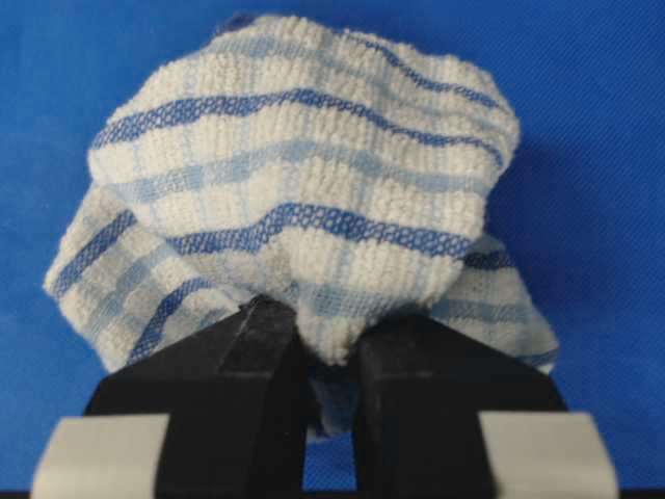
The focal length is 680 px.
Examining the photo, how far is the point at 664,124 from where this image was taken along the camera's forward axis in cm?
17.9

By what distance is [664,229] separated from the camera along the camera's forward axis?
177mm
